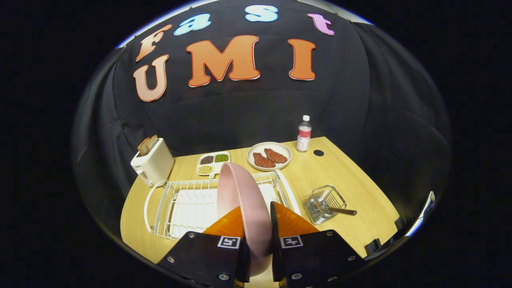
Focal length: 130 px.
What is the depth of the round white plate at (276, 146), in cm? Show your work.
Real size ≈ 19.0 cm
Edge pixels: (247, 156), (291, 156)
Size in the image = 291 − 247 = 44 px
Distance from the camera = focal length × real size ÷ size in the image = 130 × 19.0 ÷ 44 = 56.1 cm
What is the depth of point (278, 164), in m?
0.513
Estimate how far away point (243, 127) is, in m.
0.660
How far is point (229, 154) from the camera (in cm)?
60.9
